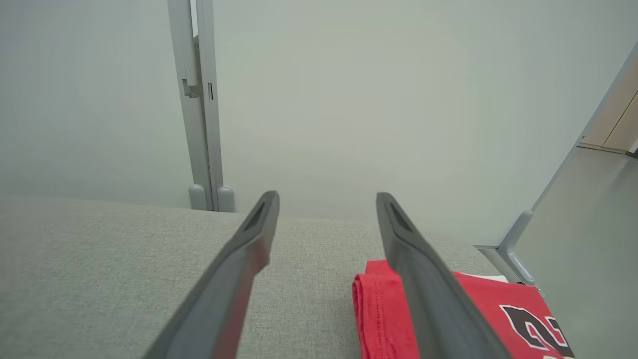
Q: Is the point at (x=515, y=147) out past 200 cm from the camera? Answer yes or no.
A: No.
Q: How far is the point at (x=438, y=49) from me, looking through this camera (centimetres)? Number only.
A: 53
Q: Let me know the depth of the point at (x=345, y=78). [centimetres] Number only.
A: 55
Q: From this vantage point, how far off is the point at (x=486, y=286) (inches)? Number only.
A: 10
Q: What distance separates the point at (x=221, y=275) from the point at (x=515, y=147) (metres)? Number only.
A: 0.83
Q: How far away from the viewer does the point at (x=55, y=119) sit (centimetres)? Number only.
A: 54
